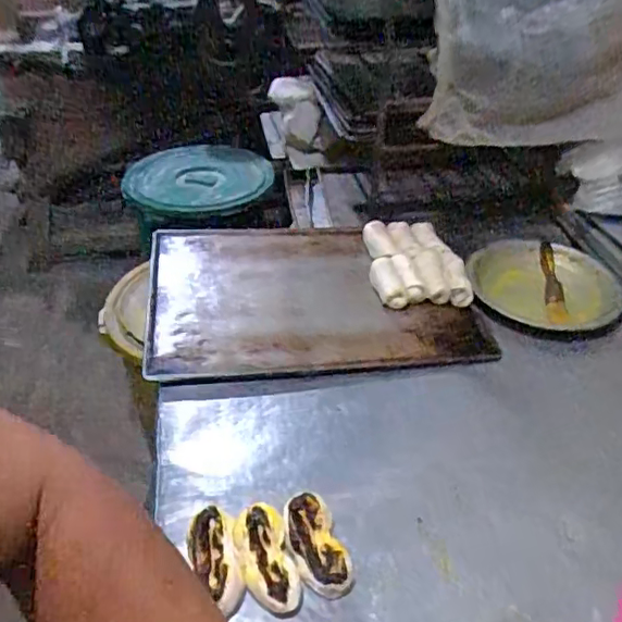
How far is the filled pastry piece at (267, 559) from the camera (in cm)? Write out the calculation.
Opposite edges: (250, 504), (283, 615)
Real size: about 10.5 cm
Apparent size = sqrt((283 - 250)^2 + (615 - 504)^2) = 116 px
Focal length: about 630 px
Distance from the camera = focal length * real size / apparent size = 630 * 10.5 / 116 = 57.0 cm
